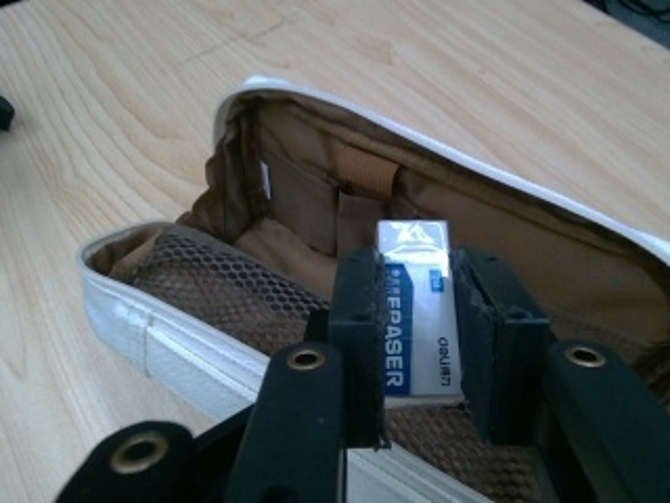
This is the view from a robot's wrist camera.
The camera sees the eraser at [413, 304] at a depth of 9.8 centimetres.
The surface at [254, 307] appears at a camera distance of 17.5 centimetres.
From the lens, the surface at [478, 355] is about 8.0 centimetres away.
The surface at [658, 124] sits 29.3 centimetres from the camera.
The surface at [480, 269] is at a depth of 8.8 centimetres.
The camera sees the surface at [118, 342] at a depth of 16.7 centimetres.
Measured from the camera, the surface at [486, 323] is 7.5 centimetres away.
